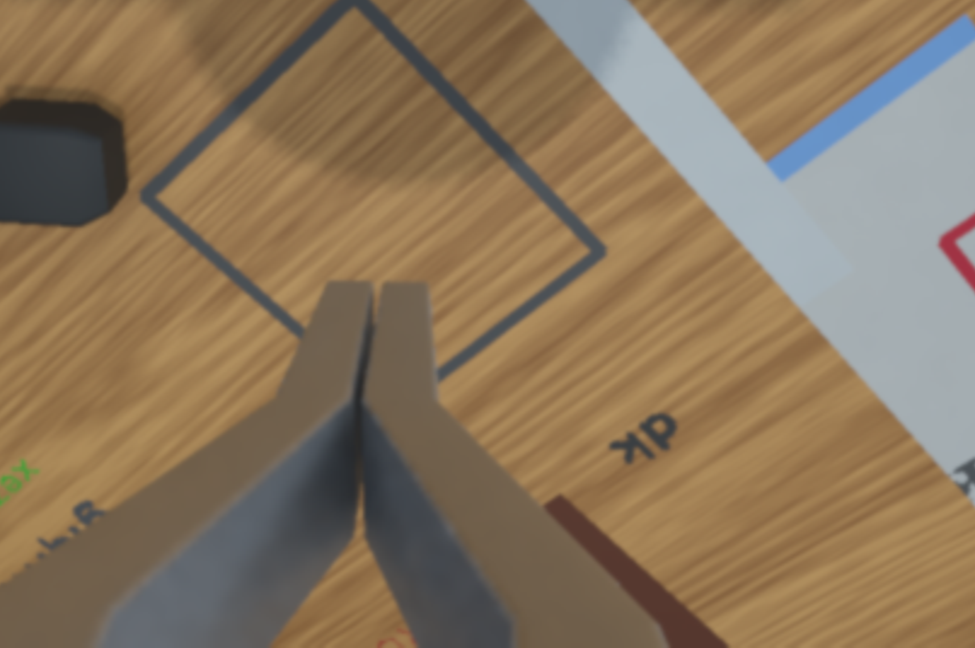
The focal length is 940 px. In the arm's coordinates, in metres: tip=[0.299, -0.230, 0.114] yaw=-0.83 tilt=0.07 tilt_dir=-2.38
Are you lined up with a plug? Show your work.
Plug: pixel (27, 163)
Where the gripper would land: (407, 137)
Error right in the image ≈ -0.079 m
Error up in the image ≈ -0.001 m
Image right, in the arm's axes = (cos(yaw), sin(yaw)) = (cos(-0.83), sin(-0.83)) = (0.675, -0.738)
Image up, in the arm's axes = (-sin(yaw), cos(yaw)) = (0.738, 0.675)
Move = error right × image right + error up × image up = -0.079 × (0.675, -0.738) + (-0.001) × (0.738, 0.675) = (-0.054, 0.058) m
New position = tip + move = (0.299, -0.230) + (-0.054, 0.058) = (0.245, -0.172) m
Distance to move = √((-0.054)² + 0.058²) = 0.079 m
Lined up (within 0.02 m)? 0.079 ≥ 0.02, so no
